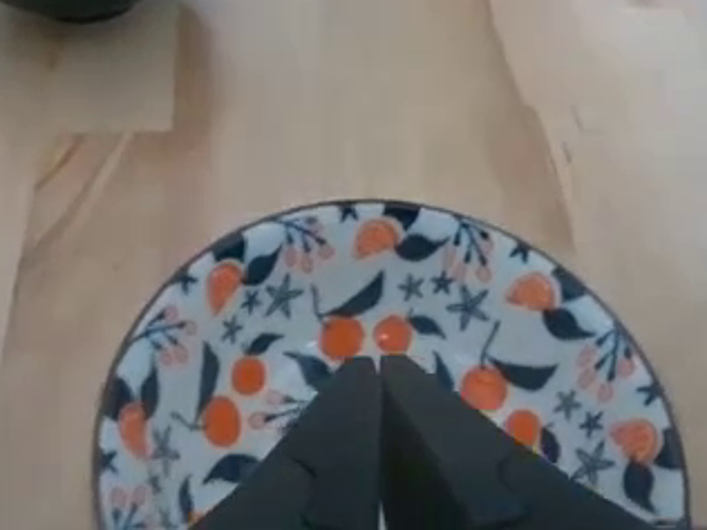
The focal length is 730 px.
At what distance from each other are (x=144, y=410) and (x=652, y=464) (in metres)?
0.11

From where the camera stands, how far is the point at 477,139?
0.918ft

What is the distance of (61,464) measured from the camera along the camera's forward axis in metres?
0.19

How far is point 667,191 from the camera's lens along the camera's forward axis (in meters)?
0.28

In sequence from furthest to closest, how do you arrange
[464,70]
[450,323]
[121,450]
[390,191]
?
[464,70] > [390,191] > [450,323] > [121,450]

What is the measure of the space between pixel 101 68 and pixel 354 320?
16.0 cm

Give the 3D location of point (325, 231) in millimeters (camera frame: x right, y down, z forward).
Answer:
(-7, -8, 181)

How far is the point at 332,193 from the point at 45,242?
9.8 centimetres

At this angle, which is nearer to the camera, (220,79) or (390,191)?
(390,191)

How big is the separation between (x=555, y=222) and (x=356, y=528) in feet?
0.71

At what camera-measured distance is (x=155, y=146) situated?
0.858ft

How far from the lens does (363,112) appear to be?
0.924ft

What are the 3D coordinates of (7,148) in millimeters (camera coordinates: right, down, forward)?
(-124, -42, 253)

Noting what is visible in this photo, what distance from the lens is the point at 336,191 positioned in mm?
258

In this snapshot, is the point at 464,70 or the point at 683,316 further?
the point at 464,70

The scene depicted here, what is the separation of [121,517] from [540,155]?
0.20 metres

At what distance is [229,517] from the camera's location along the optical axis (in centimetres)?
6.0

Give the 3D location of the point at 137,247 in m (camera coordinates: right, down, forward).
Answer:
(-0.071, -0.006, 0.235)

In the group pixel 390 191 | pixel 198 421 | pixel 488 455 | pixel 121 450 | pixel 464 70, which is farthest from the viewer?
pixel 464 70

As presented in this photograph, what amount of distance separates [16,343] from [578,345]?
0.516ft

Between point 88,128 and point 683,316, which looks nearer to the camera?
point 683,316

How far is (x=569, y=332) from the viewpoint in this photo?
0.18 metres

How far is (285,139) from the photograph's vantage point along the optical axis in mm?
270
